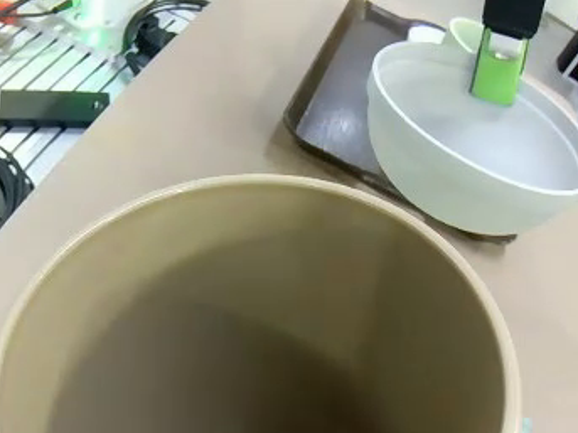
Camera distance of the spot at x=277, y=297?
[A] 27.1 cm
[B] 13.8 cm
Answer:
[B]
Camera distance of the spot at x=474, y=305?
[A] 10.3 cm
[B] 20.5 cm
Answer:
[A]
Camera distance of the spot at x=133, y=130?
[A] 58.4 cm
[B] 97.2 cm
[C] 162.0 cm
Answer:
[A]
